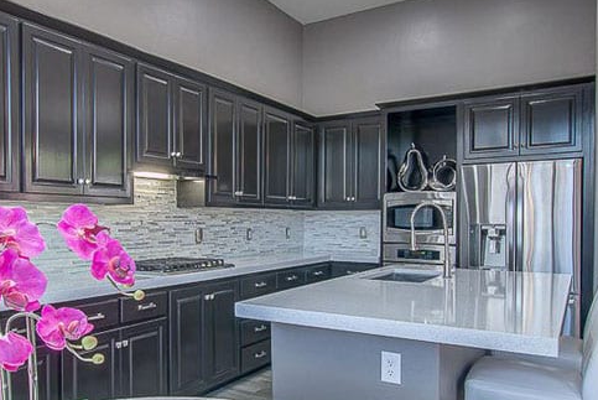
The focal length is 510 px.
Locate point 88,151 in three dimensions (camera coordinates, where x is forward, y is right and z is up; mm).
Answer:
(2859, -1247, 286)

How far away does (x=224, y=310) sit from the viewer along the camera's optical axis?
3.64m

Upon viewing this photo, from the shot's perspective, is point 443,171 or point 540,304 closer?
point 540,304

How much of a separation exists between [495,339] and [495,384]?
0.65 metres

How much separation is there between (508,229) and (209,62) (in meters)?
2.97

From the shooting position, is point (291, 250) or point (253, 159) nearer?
point (253, 159)

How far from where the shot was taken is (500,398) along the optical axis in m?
2.15

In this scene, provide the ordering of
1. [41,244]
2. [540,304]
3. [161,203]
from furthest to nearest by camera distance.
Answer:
1. [161,203]
2. [540,304]
3. [41,244]

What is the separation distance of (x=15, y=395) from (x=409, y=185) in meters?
4.11

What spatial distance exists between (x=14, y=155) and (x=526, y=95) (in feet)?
13.5

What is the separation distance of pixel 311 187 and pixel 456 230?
4.93ft

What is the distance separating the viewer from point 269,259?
15.4ft

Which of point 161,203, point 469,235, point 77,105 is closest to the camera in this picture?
point 77,105

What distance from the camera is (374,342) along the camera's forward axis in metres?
1.97

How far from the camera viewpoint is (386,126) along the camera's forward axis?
208 inches

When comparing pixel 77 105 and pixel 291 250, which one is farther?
pixel 291 250

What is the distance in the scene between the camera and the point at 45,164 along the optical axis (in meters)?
2.59

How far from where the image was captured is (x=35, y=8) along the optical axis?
9.61 feet

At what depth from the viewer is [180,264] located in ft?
11.7

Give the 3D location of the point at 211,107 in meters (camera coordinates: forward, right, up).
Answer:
(3.95, -0.71, 0.73)

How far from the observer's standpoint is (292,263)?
4.55 metres

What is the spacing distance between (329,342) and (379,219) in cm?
367

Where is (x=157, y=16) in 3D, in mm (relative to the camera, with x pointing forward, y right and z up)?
(3938, -1132, 1458)
